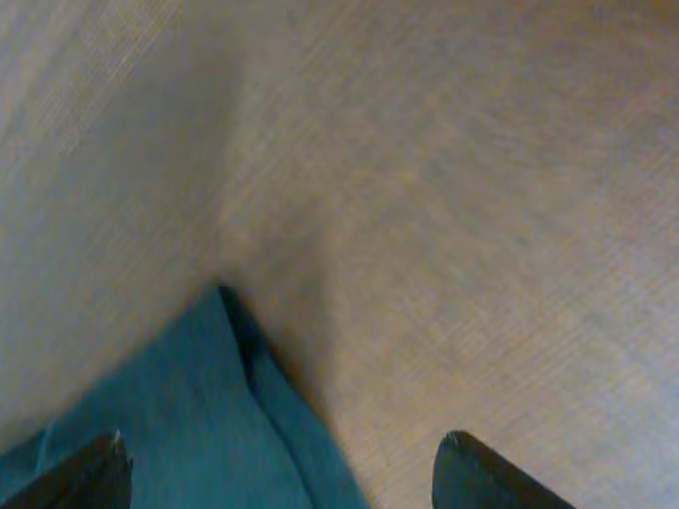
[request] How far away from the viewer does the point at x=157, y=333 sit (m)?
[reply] About 0.224 m.
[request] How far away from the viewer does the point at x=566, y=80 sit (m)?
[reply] About 0.177 m.
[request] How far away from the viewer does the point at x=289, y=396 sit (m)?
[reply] About 0.200 m.
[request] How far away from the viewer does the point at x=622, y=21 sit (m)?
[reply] About 0.173 m.
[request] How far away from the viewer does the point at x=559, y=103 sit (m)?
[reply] About 0.177 m.
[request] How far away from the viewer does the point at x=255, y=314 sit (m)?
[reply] About 0.209 m.
